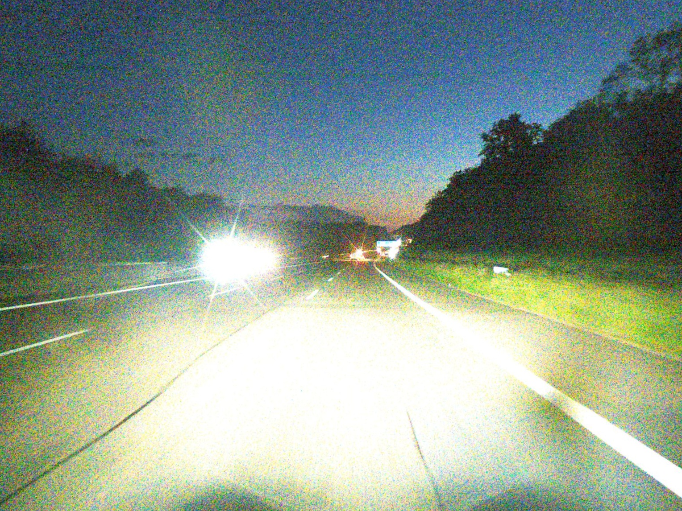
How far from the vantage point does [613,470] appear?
5248mm

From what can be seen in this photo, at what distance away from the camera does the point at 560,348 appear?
12.5 meters

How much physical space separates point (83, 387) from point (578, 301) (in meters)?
13.4

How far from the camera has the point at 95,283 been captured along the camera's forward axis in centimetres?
3037

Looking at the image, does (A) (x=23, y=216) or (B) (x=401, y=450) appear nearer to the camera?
(B) (x=401, y=450)

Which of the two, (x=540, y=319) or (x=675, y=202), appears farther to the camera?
(x=675, y=202)

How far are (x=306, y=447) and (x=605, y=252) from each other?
2489cm

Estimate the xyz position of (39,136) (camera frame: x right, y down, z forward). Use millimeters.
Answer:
(-32045, -12097, 78064)

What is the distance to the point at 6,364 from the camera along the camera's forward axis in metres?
10.0

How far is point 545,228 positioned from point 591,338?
25607mm

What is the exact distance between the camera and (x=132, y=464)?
5304mm

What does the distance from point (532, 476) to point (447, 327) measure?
36.1ft

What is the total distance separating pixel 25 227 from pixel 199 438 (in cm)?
7175

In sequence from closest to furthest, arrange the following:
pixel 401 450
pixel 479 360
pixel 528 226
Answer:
pixel 401 450 < pixel 479 360 < pixel 528 226

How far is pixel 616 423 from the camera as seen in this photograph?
6.76m

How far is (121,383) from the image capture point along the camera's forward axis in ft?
28.2

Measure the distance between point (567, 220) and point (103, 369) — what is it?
1201 inches

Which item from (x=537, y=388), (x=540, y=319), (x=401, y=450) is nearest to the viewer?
(x=401, y=450)

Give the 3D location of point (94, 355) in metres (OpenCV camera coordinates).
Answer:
(-3.68, 1.42, 10.95)

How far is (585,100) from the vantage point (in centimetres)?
6428

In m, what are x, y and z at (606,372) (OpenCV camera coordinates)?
(3.72, 1.56, 9.95)

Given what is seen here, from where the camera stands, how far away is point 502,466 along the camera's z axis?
536 centimetres

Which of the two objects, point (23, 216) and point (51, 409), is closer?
point (51, 409)
